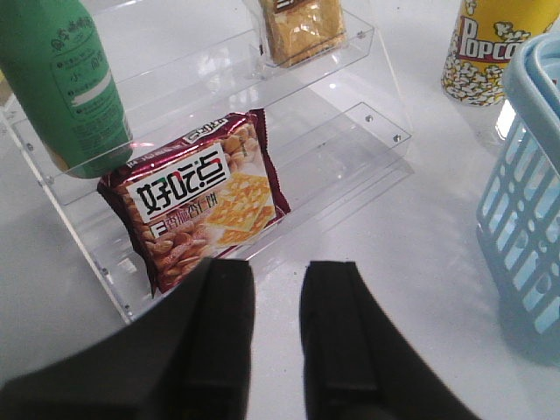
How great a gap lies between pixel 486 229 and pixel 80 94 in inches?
14.48

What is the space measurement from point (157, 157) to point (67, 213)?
180 millimetres

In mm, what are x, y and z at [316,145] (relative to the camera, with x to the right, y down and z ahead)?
(43, -55, 520)

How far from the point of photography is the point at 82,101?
29.6 centimetres

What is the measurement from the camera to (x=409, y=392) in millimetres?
70

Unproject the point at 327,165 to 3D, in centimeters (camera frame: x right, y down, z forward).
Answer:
(5.5, -2.9, 49.9)

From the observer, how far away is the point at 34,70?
0.269m

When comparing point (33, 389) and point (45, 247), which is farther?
point (45, 247)

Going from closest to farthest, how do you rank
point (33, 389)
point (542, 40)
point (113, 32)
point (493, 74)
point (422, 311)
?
point (33, 389), point (542, 40), point (422, 311), point (493, 74), point (113, 32)

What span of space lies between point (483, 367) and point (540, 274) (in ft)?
0.298

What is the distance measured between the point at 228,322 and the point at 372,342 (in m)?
0.028

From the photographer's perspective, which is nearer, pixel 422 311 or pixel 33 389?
pixel 33 389

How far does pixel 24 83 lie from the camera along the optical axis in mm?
278

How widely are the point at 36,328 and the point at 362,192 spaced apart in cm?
33.8

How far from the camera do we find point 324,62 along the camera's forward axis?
1.450 ft

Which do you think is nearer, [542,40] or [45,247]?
[542,40]

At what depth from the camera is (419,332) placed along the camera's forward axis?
1.225ft

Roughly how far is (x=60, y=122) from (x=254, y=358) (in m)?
0.236

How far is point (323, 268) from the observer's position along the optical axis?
10.9cm

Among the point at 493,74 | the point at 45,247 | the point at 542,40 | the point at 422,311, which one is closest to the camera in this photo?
the point at 542,40

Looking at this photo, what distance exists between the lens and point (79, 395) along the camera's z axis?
0.199 ft

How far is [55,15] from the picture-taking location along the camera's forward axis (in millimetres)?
259

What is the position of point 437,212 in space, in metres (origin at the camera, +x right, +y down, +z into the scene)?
(0.165, 0.023, 0.456)
